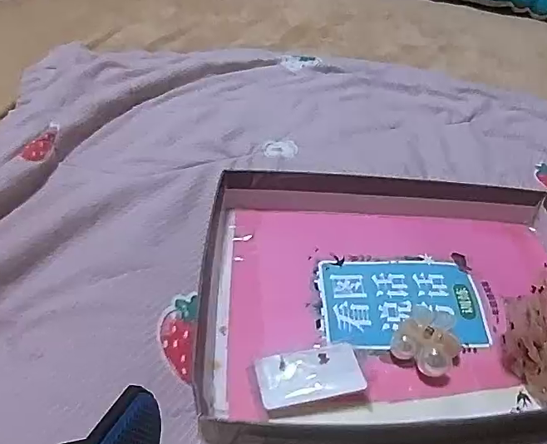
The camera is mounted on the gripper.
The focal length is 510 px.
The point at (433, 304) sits 36.6 cm from the camera.
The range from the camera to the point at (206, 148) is 50.0 cm.
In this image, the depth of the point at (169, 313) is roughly 34.8 cm.
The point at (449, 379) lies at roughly 31.7 cm from the camera.
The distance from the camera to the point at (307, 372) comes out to 30.7 cm.
